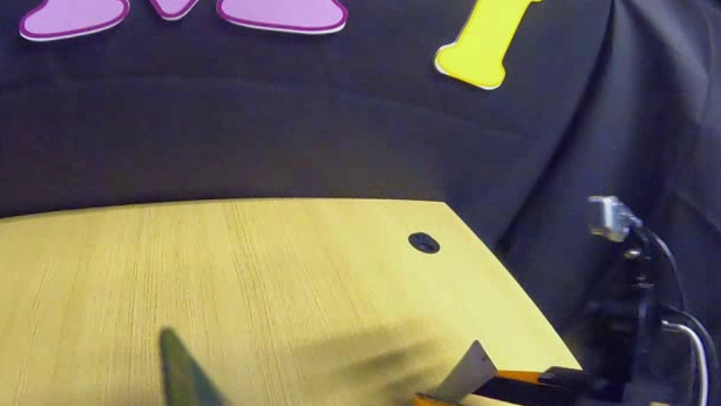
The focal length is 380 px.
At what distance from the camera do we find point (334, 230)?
578 millimetres

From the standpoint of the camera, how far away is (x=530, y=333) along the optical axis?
489 millimetres

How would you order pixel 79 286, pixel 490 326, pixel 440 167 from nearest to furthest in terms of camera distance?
1. pixel 79 286
2. pixel 490 326
3. pixel 440 167

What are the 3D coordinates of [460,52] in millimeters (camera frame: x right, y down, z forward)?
(151, -257, 500)

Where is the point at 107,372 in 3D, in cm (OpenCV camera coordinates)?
(-24.3, 17.3, 26.4)

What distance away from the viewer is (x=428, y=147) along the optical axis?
612 millimetres

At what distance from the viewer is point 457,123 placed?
594mm

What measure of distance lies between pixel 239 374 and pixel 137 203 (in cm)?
33.8

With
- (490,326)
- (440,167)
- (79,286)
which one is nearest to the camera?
(79,286)

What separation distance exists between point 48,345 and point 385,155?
0.55 m

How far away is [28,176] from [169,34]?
281mm

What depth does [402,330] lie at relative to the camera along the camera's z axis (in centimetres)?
42.9

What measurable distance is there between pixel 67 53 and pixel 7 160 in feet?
0.60

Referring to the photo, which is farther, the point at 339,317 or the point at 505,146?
the point at 505,146

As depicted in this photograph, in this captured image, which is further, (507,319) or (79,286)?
(507,319)

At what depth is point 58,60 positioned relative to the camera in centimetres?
28.7

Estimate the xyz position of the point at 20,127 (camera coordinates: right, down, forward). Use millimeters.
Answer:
(-386, -143, 309)

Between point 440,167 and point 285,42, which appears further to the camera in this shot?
point 440,167

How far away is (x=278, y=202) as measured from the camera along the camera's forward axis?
60.4cm

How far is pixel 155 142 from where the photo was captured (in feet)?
1.39

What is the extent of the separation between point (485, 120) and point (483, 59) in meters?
0.13

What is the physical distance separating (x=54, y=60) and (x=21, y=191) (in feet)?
0.74

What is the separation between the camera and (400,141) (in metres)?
0.58
